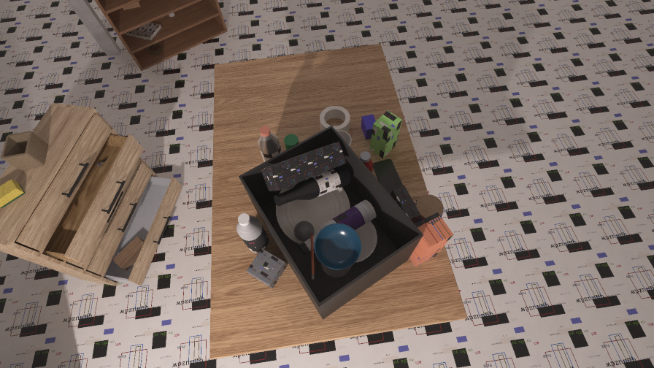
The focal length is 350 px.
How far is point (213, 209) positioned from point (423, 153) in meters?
1.35

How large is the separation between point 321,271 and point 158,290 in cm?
112.2

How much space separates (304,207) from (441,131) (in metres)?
1.41

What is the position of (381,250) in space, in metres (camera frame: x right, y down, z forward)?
(0.164, 0.199, 1.042)

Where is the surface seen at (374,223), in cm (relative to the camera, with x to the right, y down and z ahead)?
(14.7, 12.4, 108.2)

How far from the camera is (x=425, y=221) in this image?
887 millimetres

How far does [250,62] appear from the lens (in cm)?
144.0

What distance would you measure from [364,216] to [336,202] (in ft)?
0.35

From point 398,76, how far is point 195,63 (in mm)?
1438

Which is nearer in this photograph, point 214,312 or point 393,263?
point 393,263

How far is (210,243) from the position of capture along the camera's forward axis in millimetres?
1836

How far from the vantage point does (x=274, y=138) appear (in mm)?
1057

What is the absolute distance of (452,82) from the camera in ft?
7.62

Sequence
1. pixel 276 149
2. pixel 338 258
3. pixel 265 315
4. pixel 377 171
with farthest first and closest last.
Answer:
pixel 377 171
pixel 276 149
pixel 265 315
pixel 338 258

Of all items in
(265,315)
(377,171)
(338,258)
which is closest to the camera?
(338,258)

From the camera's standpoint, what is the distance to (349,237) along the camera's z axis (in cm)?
89.2

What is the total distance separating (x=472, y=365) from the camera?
1.53 meters

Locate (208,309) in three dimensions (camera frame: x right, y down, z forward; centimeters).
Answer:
(-57.4, 61.0, 167.7)

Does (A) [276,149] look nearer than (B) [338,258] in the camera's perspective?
No

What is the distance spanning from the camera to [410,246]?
33.63 inches

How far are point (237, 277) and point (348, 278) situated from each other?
12.84 inches

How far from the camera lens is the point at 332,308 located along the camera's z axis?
0.90 meters

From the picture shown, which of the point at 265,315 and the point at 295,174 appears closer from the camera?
the point at 295,174
